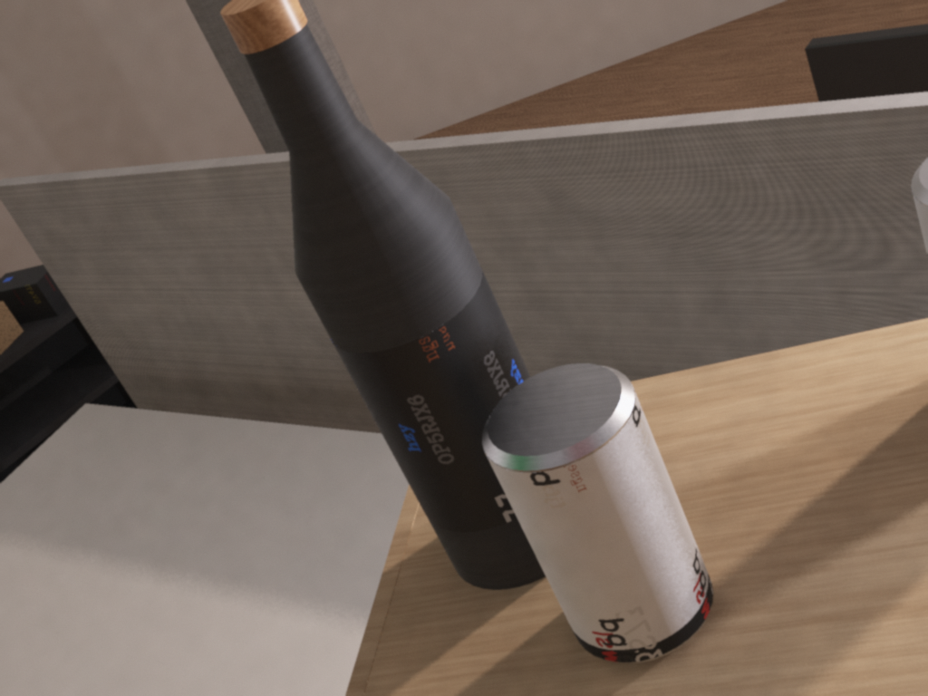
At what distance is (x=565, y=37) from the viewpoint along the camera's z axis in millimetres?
3944

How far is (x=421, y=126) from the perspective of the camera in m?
4.109

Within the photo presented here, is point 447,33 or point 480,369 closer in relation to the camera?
point 480,369

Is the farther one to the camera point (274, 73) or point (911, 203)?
point (911, 203)

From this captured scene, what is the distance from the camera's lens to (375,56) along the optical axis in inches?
156.94

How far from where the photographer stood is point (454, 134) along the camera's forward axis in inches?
158.65

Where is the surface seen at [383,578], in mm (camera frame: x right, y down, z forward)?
(-42, 121, 675)

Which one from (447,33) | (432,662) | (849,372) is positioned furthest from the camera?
(447,33)

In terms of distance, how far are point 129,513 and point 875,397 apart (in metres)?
1.079

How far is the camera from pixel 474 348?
1.864 ft

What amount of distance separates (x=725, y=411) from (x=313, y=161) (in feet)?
0.891

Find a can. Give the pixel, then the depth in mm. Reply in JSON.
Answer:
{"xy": [600, 511], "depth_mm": 511}

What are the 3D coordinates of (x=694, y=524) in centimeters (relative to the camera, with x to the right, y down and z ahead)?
(11.1, 8.5, 61.8)

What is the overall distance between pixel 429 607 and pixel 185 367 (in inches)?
45.52

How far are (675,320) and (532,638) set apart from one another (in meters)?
0.635

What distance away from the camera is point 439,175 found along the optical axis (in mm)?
1233

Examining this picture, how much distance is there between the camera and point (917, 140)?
37.05 inches

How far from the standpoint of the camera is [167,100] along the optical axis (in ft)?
13.367
